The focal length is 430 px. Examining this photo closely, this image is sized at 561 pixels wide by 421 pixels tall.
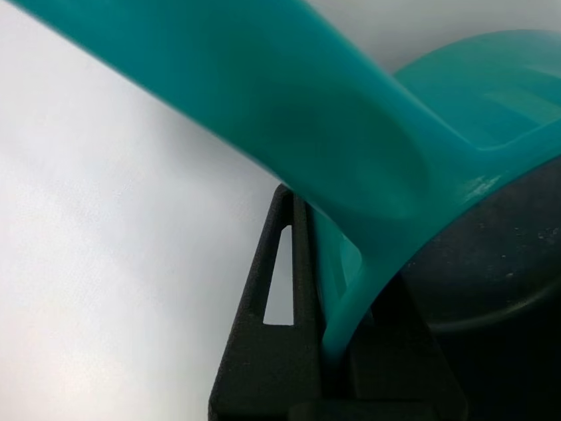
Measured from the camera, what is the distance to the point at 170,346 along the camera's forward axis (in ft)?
0.617

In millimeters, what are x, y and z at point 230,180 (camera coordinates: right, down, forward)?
(-18, -11, 158)

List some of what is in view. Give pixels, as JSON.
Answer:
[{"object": "handle", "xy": [218, 79]}]

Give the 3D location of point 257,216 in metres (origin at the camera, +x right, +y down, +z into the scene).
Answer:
(-0.009, 0.002, 0.163)

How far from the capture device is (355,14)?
13.5cm

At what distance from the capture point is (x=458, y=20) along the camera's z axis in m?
0.135

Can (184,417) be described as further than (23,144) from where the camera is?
Yes

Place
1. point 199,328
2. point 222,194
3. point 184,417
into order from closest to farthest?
point 222,194 < point 199,328 < point 184,417

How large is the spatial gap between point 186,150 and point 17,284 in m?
0.095

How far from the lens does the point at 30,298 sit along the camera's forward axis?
7.10 inches

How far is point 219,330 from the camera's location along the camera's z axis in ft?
0.608

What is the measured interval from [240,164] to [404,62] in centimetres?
6.5

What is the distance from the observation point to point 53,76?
0.143 meters

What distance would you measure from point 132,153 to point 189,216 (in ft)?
0.102

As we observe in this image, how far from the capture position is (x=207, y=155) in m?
0.154

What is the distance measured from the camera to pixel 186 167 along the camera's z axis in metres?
0.156

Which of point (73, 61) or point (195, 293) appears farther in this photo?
point (195, 293)

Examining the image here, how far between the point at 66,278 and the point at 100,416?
3.07 inches
